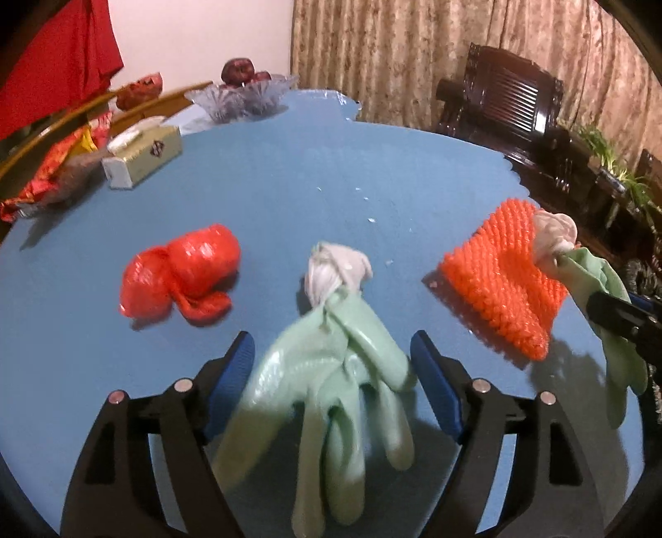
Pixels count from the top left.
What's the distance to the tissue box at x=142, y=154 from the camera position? ~25.9 cm
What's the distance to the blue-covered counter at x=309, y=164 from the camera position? ~28.6 cm
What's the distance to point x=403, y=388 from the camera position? ~10.2 cm
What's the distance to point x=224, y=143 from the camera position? ~34.8 cm
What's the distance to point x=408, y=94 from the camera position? ~162.3 cm
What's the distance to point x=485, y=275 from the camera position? ~14.1 cm
